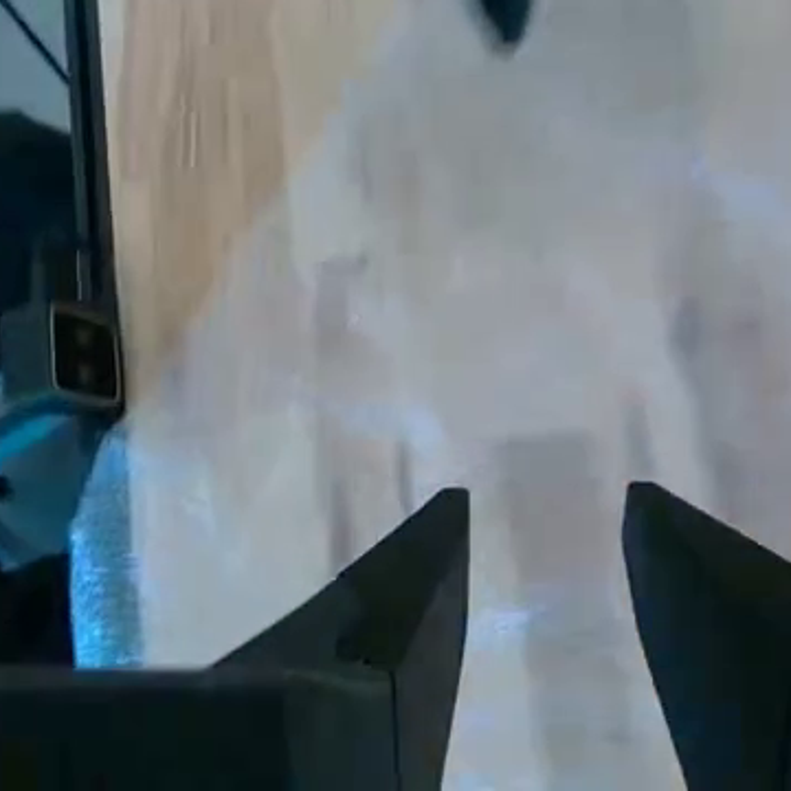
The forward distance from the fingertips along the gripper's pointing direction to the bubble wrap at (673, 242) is 25.0 cm.
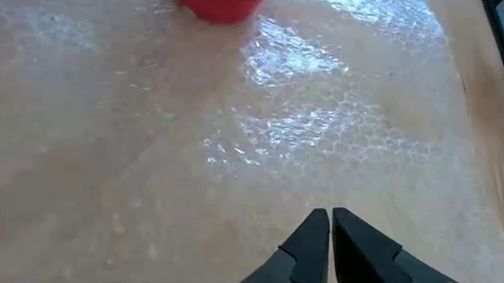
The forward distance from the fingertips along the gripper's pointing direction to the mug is 14.0 cm.
